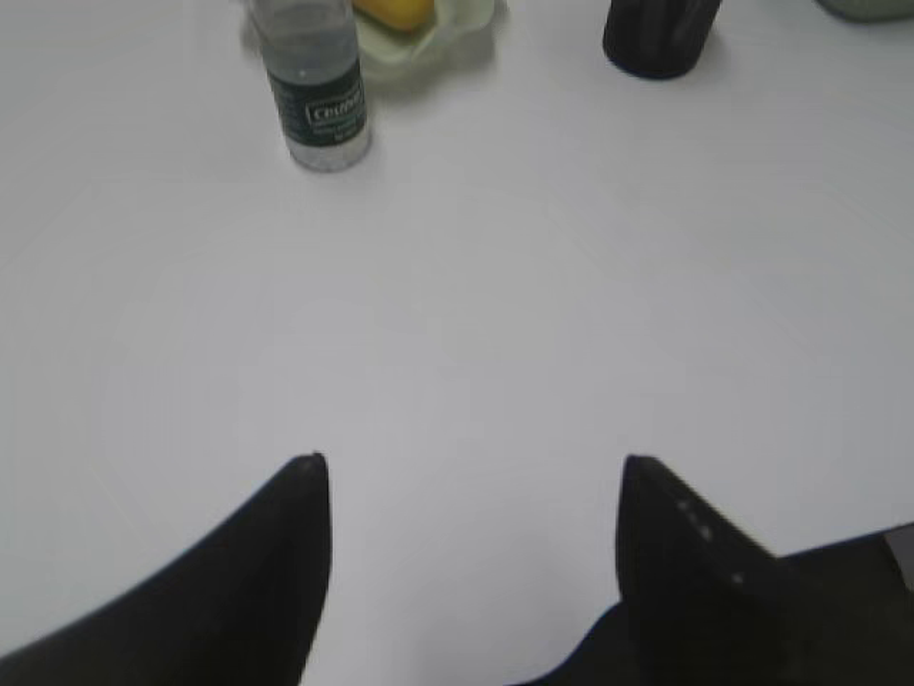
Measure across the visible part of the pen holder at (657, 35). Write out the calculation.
Real size ≈ 7.6 cm
Opposite edges: (603, 40), (706, 40)
Size in pixels = 706 − 603 = 103 px
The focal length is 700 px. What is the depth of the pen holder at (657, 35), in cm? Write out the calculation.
Depth = focal length × real size ÷ size in pixels = 700 × 7.6 ÷ 103 = 51.7 cm
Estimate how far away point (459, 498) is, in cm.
37.8
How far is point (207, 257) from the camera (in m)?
0.452
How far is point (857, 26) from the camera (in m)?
0.585
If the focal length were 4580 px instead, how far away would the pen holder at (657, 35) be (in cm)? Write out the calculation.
Depth = focal length × real size ÷ size in pixels = 4580 × 7.6 ÷ 103 = 337.9 cm
